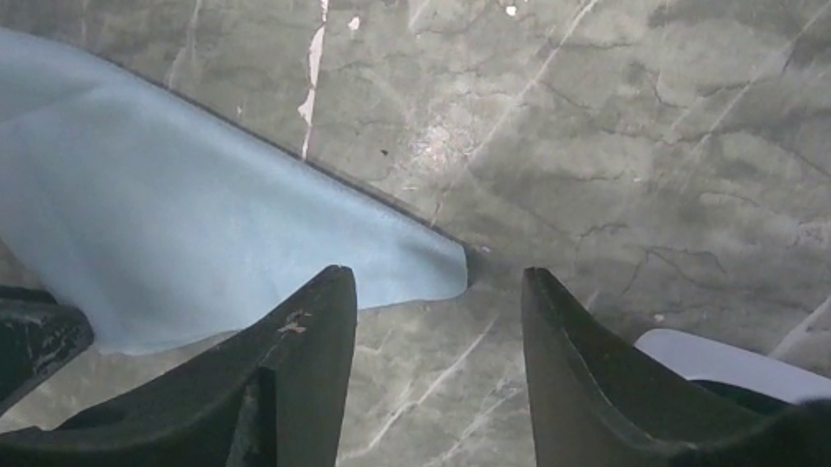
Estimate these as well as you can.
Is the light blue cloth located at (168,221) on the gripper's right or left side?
Left.
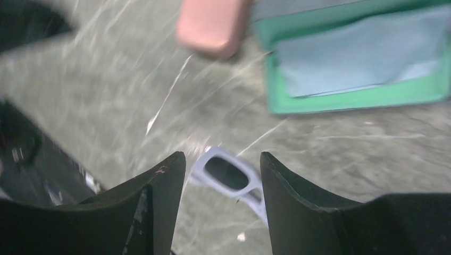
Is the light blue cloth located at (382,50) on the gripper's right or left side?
Right.
